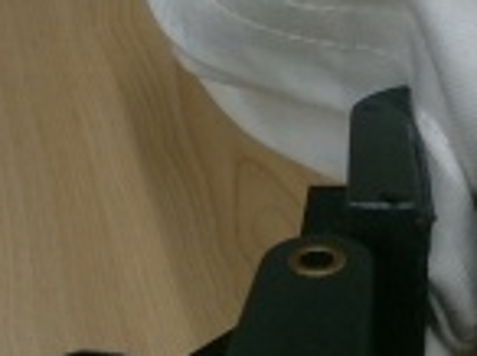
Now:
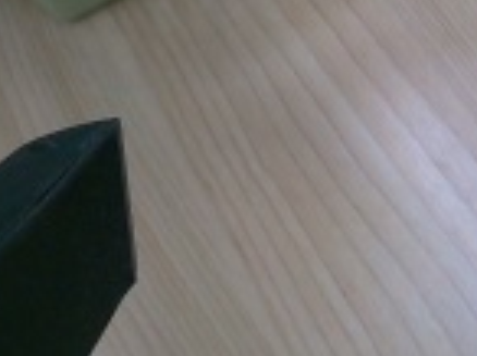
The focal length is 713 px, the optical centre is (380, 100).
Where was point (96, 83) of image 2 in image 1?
out of view
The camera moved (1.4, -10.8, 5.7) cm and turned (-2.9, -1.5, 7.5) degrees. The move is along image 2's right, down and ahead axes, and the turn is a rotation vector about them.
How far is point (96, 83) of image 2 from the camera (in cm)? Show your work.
In image 1: out of view, so can't triangulate
Estimated depth ~ 25.8 cm
